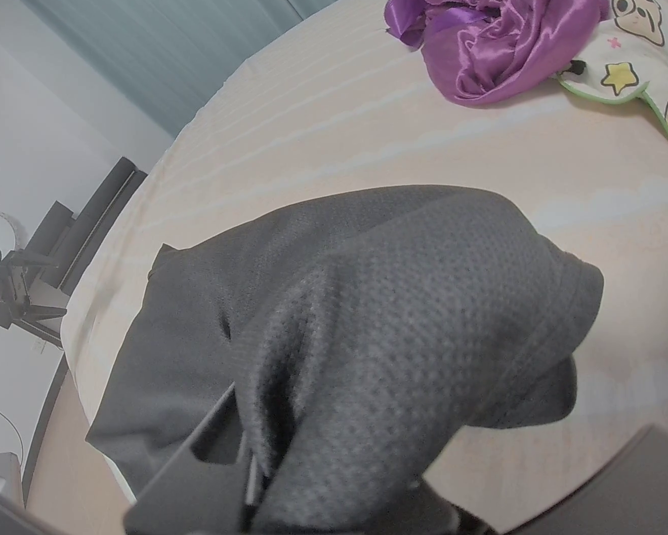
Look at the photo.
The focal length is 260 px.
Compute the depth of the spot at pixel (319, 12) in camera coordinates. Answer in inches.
About 30.6 in

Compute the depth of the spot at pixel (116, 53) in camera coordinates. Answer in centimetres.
About 112.1 cm

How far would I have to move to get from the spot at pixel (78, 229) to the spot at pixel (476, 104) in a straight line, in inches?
About 90.3 in

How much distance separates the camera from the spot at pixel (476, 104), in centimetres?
About 15.0 cm

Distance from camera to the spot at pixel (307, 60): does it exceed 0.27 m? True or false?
True

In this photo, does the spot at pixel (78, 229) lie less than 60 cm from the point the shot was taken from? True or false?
False

